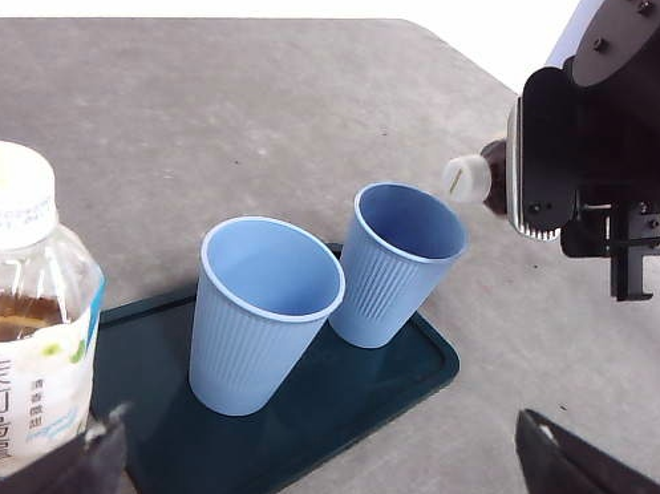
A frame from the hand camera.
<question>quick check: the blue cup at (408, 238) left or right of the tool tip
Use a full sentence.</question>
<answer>In the photo, the blue cup at (408, 238) is found to the right of the gripper.</answer>
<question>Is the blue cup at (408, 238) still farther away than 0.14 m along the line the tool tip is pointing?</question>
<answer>Yes</answer>
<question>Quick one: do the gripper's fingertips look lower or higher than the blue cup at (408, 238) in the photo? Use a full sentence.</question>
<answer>The gripper's fingertips are lower in the photo.</answer>
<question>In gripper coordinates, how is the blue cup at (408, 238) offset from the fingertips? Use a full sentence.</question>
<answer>Measured from the fingertips in the gripper's frame, the blue cup at (408, 238) lies 0.065 m right, 0.055 m down and 0.339 m forward.</answer>
